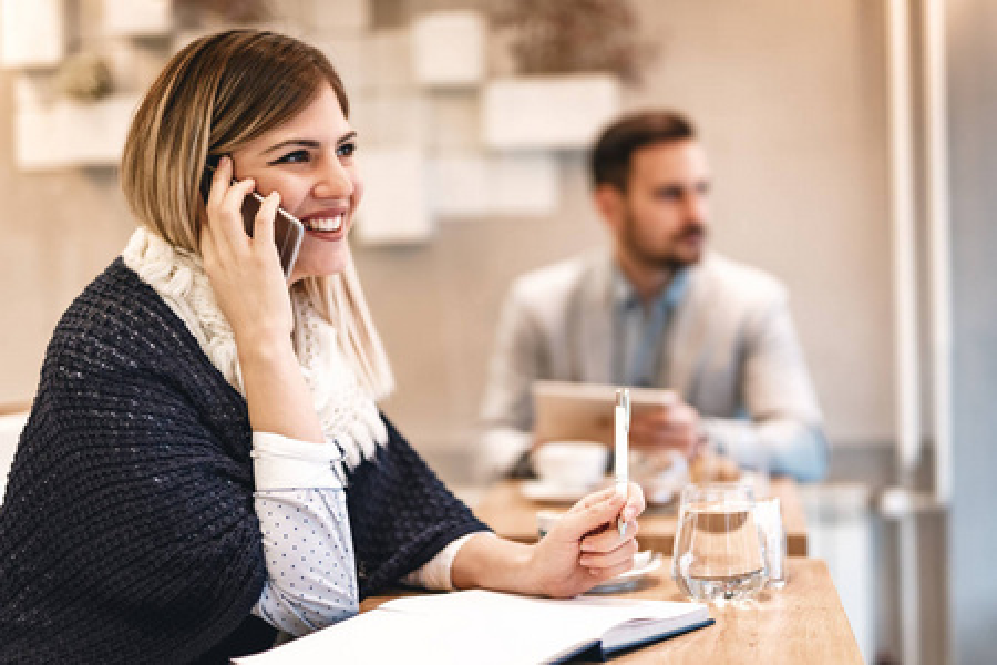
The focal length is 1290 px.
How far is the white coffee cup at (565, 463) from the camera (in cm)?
235.9
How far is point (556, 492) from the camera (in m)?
2.340
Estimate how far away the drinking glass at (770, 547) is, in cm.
145.9
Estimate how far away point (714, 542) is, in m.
1.408
